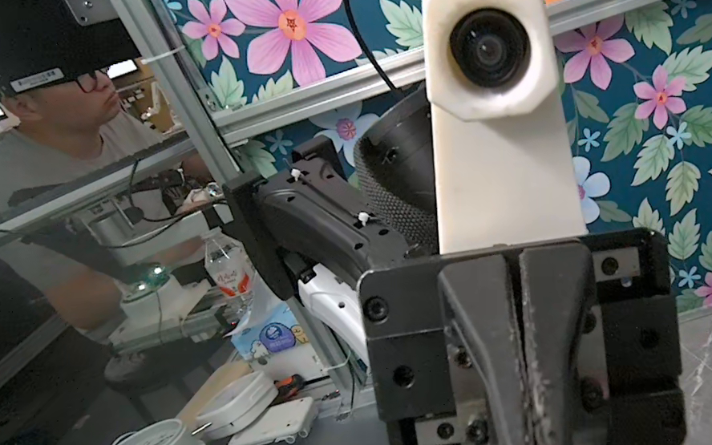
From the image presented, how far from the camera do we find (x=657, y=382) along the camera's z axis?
0.500 ft

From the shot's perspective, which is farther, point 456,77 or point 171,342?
point 171,342

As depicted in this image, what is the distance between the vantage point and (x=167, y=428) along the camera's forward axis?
791 mm

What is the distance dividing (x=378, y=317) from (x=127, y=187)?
28.13 inches

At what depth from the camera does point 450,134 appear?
171 mm

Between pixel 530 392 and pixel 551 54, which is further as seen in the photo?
pixel 551 54

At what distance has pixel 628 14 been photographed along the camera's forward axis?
569 mm

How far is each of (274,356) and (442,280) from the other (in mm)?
782

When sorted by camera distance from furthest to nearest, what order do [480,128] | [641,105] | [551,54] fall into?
[641,105], [480,128], [551,54]

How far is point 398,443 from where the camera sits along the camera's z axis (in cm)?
18.3

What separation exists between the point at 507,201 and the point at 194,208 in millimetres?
730

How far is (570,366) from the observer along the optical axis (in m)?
0.110

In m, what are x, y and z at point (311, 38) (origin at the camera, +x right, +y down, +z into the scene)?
(-0.039, -0.191, 0.666)

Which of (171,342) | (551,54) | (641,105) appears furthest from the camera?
(171,342)

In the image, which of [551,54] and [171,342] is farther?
[171,342]

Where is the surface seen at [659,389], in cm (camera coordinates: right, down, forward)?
(9.4, 5.0, 15.0)

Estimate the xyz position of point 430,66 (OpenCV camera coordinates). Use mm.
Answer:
(21, -39, 150)

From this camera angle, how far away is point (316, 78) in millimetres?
683

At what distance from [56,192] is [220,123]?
236 millimetres

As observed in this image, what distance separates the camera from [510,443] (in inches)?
3.71

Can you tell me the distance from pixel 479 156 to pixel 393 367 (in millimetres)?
69

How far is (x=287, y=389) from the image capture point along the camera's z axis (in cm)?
89.3

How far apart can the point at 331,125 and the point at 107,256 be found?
366 millimetres
